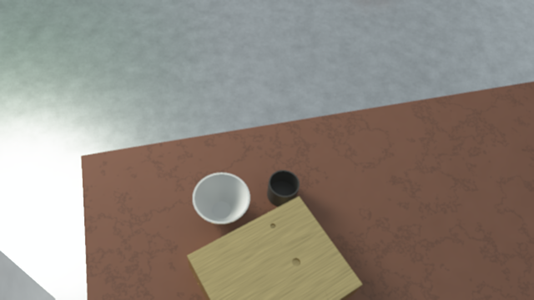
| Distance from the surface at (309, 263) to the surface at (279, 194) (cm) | 14.4 centimeters |
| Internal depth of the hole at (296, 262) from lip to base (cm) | 0.6 centimeters |
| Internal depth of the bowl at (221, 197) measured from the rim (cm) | 4.5 centimeters |
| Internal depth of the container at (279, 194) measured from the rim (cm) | 3.3 centimeters |
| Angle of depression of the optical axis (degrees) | 56° |
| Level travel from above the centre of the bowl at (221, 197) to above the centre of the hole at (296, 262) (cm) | 15.1 centimeters |
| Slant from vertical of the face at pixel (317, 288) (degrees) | 90° |
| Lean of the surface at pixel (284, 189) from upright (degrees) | 90° |
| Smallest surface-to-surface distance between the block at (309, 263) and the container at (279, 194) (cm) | 1.0 centimeters |
